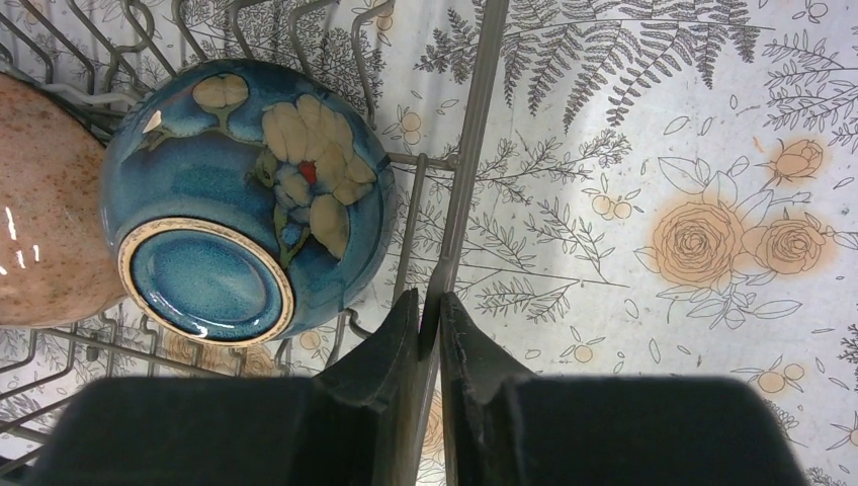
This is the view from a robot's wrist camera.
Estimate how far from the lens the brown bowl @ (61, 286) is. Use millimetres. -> 192 mm.
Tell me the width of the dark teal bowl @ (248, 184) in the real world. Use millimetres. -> 104 mm.
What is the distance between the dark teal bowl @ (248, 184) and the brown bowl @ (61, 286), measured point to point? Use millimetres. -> 122 mm.
